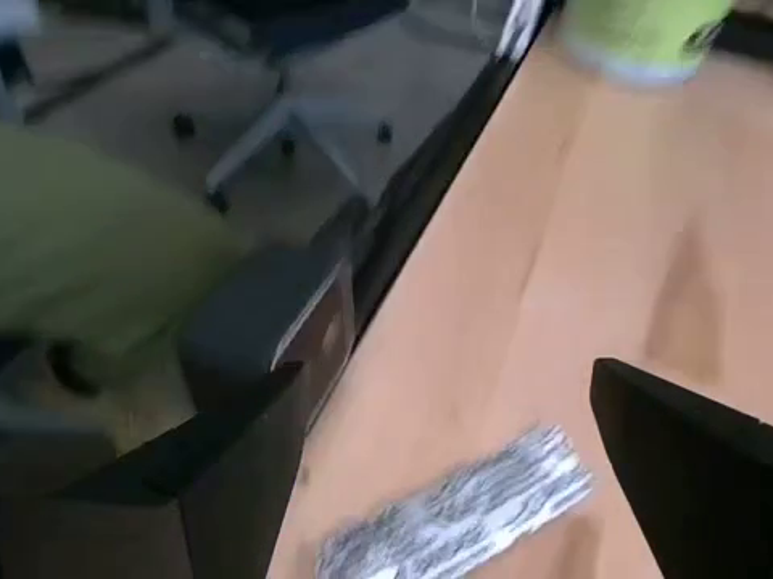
Along the viewing direction, how far away is the sachet seen at [456, 502]? Reply in plain English.
6.2 inches from the camera.

Is the sachet seen at [456, 502] within 1 inch of the gripper's line of approach? Write 1 for yes and 0 for no.
0

